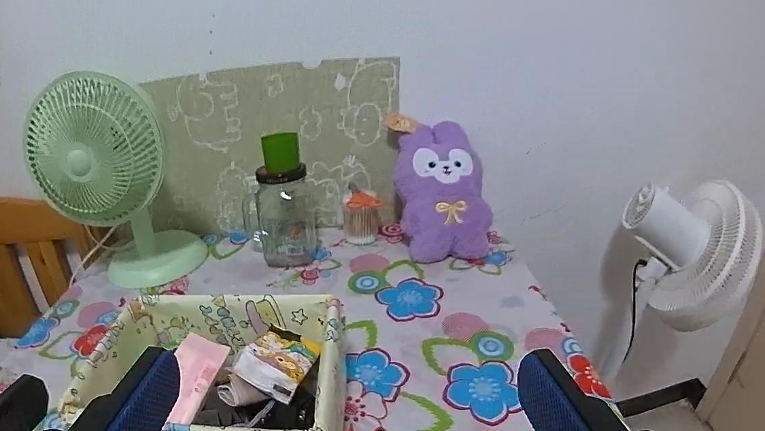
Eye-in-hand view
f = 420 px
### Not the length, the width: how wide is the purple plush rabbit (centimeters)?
11.9 cm

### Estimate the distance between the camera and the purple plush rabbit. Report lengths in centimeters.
59.1 cm

